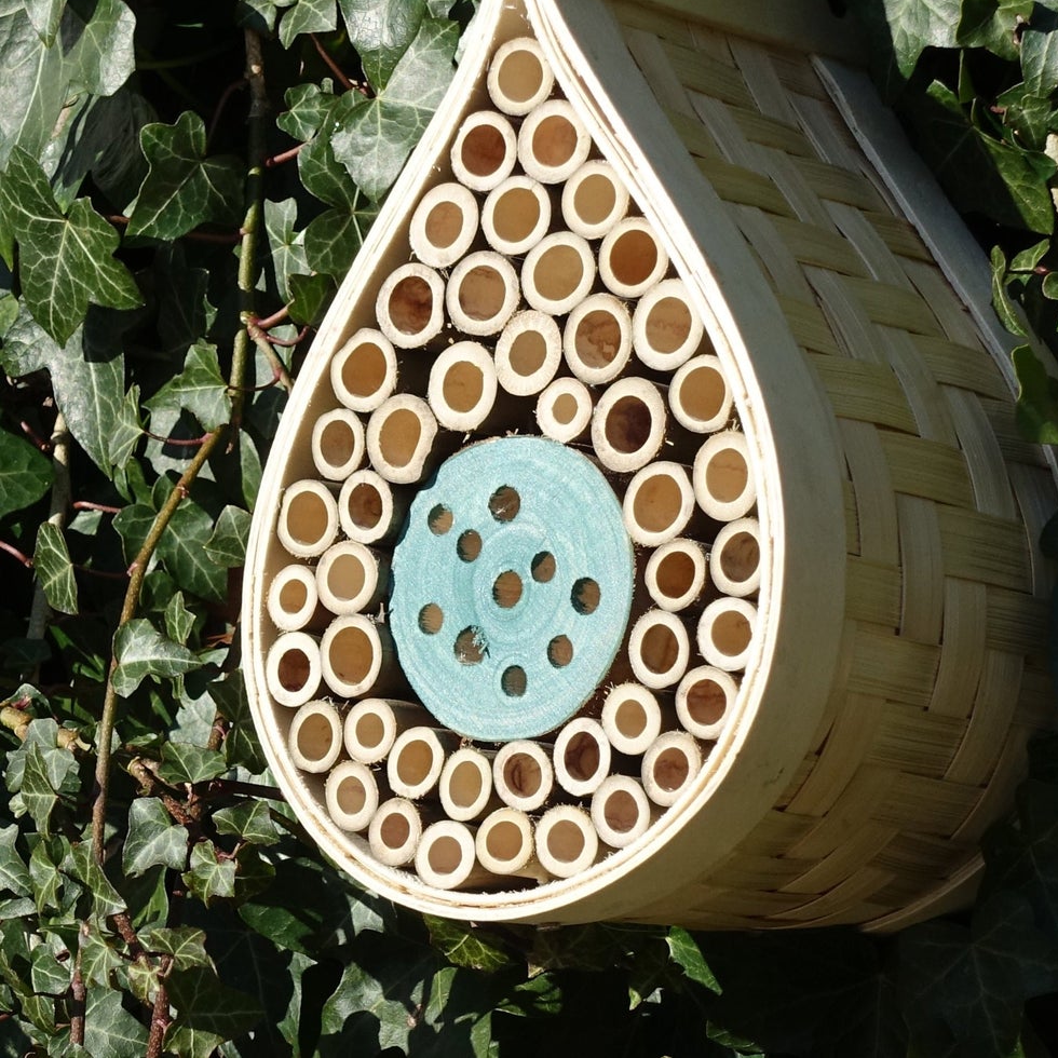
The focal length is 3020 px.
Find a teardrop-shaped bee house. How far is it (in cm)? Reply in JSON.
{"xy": [658, 472], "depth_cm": 55.6}
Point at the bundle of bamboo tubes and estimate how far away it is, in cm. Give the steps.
Location: (489, 369)
Edge pixels: (483, 886), (545, 57)
Size in pixels = sqrt((545 - 483)^2 + (886 - 57)^2) = 831 px
Real size: about 15.8 cm
Distance = focal length * real size / size in pixels = 3020 * 15.8 / 831 = 57.4 cm
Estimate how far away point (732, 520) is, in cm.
54.9
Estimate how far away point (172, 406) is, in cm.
69.6
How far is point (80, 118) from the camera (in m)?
0.709
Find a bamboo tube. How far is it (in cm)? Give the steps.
Location: (666, 325)
Edge pixels: (663, 369), (669, 279)
Size in pixels = sqrt((669 - 663)^2 + (369 - 279)^2) = 90 px
Real size: about 1.7 cm
Distance = focal length * real size / size in pixels = 3020 * 1.7 / 90 = 57.0 cm
